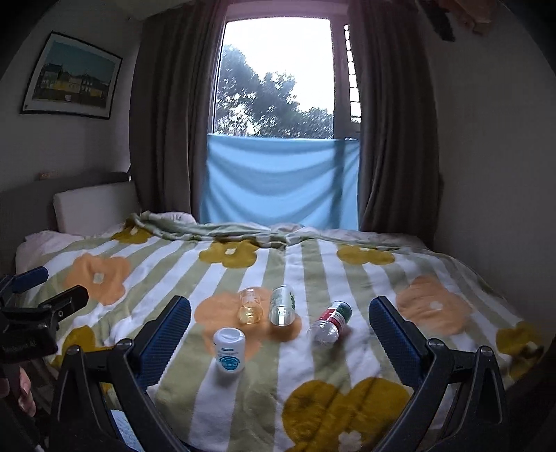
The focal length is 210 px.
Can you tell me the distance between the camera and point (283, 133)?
4.472ft

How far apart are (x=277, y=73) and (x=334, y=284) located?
1.425 meters

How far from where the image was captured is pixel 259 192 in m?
1.467

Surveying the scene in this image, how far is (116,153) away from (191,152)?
2.001 ft

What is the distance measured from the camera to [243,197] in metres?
1.479

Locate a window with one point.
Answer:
(278, 80)

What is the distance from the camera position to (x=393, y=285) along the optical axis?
2.144 ft

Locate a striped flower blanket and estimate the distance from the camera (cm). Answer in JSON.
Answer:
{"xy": [313, 348], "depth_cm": 42.9}

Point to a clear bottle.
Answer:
(282, 306)

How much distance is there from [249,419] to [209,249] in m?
0.743

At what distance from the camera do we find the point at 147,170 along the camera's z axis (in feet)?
4.141

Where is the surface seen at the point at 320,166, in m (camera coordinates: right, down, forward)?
(0.295, -0.493, 1.419)

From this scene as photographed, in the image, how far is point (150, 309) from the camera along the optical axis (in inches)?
20.01

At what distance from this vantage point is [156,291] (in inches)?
23.41

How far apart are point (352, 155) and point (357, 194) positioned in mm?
288

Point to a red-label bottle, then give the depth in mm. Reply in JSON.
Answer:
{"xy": [331, 317], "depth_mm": 448}

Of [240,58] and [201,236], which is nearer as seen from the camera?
[201,236]

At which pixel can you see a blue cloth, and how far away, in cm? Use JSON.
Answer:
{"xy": [281, 181], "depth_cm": 144.8}

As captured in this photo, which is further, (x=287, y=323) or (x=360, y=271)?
(x=360, y=271)

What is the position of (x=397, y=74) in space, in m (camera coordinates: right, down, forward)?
(0.815, -1.118, 0.971)

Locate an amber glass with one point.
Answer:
(251, 306)

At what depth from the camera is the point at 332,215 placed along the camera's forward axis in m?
1.565

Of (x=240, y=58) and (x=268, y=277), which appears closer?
(x=268, y=277)
